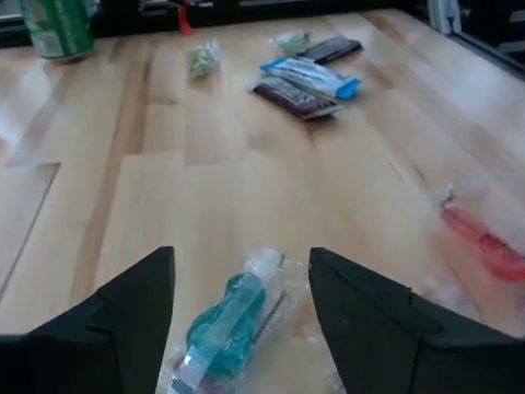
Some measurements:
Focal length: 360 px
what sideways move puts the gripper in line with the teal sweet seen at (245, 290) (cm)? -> 0.4 cm to the right
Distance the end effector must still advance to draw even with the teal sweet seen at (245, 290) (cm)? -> 2.9 cm
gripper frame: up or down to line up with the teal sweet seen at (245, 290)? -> down
